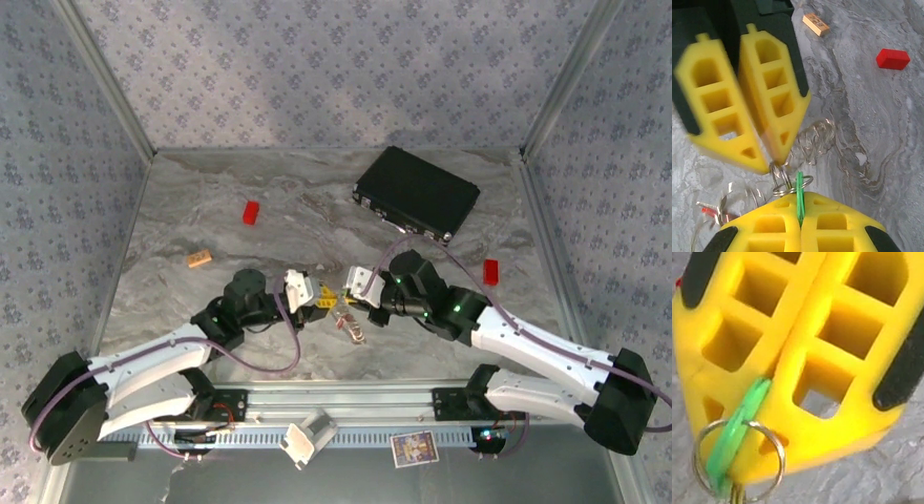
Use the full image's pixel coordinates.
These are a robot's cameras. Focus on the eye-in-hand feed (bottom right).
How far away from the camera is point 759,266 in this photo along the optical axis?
0.306 feet

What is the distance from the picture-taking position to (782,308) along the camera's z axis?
0.093 m

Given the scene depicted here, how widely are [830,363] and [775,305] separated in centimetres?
1.9

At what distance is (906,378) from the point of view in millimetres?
90

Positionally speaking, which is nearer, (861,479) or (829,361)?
(829,361)

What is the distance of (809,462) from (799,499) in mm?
232

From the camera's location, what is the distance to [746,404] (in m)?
0.091

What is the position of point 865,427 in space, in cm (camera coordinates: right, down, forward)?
(1.2, 0.9, 9.2)

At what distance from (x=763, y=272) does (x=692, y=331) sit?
19 millimetres

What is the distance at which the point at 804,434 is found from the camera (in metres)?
0.093

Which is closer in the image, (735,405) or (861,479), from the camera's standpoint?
(735,405)

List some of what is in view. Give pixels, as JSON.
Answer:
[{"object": "keyring", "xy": [736, 429]}]

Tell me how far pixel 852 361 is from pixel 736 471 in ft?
0.102

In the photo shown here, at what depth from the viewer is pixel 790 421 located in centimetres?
9.3

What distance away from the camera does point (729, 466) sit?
0.309 ft

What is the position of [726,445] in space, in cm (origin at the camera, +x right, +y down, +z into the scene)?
(-1.4, 1.3, 9.1)

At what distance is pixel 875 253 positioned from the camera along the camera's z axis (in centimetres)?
9.3
